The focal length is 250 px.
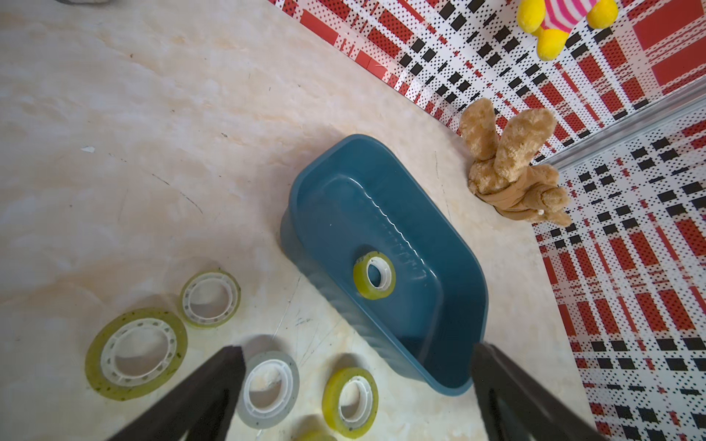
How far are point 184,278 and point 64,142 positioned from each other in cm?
12.5

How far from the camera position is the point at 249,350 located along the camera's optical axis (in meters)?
0.199

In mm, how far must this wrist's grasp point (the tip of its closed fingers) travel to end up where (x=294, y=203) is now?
127

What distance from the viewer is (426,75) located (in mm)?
530

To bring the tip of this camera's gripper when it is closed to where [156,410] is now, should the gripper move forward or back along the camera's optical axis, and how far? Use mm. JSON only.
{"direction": "back", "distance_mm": 33}

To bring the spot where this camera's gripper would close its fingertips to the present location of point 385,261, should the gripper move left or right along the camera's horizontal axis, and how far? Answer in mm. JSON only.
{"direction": "right", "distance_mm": 35}

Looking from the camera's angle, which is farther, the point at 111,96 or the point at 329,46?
the point at 329,46

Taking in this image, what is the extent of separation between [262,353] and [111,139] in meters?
0.199

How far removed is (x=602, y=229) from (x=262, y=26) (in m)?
0.819

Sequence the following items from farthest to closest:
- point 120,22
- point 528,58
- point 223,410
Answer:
point 528,58 > point 120,22 > point 223,410

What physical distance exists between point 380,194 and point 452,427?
10.62 inches

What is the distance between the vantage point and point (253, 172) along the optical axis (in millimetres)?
257

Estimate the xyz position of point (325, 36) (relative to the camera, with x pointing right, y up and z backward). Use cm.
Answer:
(-5.6, 31.5, -45.8)

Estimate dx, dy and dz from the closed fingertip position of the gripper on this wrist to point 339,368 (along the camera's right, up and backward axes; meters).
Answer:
(-0.016, -0.084, -0.140)

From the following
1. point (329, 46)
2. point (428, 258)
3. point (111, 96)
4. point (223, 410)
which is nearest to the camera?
point (223, 410)

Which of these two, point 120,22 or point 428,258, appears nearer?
point 120,22

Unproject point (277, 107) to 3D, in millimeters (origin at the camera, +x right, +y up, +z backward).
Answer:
(-97, 128, -308)

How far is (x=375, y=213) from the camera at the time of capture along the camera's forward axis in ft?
1.094

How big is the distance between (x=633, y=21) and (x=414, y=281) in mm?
575

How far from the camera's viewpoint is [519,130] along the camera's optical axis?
39.6 centimetres

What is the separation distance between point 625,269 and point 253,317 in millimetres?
764

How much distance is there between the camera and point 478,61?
19.83 inches

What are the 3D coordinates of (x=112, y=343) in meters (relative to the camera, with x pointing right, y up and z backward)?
(-0.146, -0.070, -0.148)

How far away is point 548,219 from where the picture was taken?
0.533 m

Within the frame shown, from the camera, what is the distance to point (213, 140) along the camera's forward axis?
24.5cm

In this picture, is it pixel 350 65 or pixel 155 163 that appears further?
pixel 350 65

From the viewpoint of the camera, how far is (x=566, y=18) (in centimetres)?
34.0
